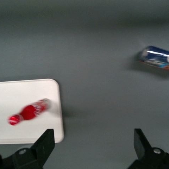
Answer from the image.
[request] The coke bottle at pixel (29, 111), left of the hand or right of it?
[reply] left
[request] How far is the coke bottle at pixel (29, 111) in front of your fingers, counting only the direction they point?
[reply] 26.1 cm along the approach axis.
